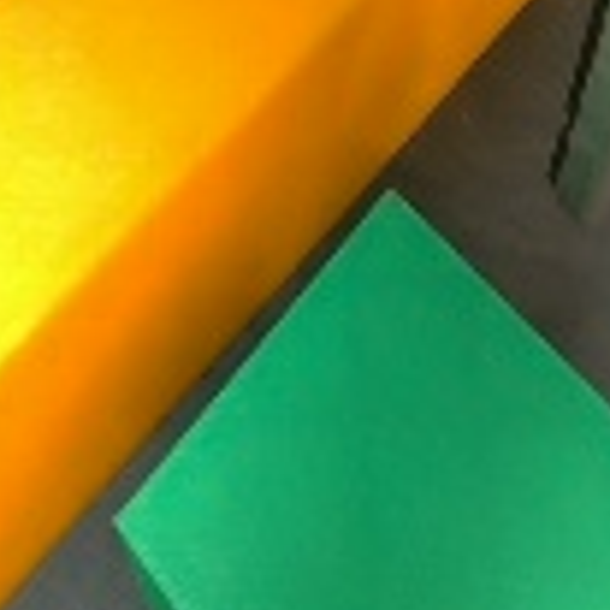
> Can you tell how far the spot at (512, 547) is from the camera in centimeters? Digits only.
10.0
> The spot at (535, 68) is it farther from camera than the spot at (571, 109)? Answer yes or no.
yes
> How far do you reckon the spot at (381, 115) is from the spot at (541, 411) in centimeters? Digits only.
5.3
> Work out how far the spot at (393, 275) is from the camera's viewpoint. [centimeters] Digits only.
11.3
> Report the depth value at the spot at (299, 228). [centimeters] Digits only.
14.2
